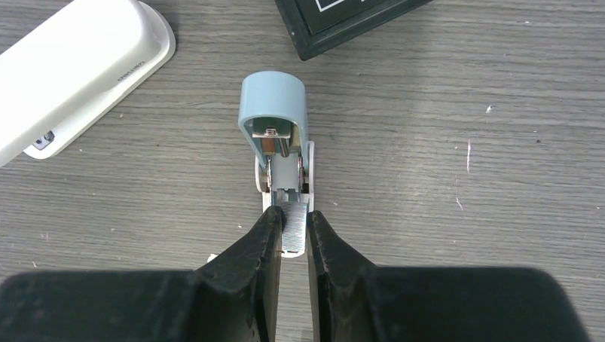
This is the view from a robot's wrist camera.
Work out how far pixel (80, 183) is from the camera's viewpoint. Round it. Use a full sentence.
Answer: Pixel (80, 183) is at a depth of 19 centimeters.
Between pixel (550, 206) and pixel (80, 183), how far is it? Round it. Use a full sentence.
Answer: The distance of pixel (80, 183) from pixel (550, 206) is about 26 centimeters.
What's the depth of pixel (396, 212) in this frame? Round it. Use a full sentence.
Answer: The range from the camera to pixel (396, 212) is 18 centimeters.
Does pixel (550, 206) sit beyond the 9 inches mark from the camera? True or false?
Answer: false
